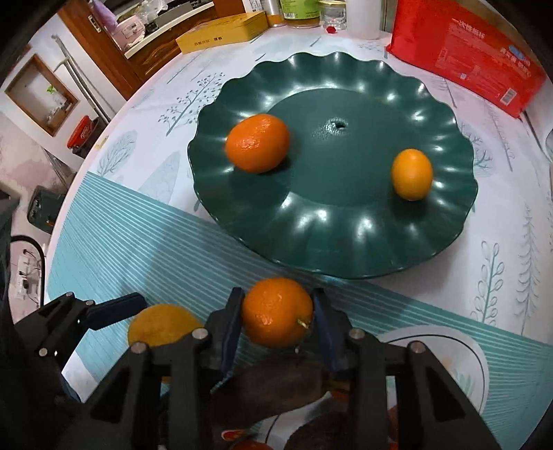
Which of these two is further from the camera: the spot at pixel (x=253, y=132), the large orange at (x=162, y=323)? The spot at pixel (x=253, y=132) is the more distant one.
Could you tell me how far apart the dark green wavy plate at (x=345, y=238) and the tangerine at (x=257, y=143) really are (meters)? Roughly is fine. Around 0.08m.
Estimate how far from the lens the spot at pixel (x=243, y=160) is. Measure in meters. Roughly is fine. Estimated at 0.13m.
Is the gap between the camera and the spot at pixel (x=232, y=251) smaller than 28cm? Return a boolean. true
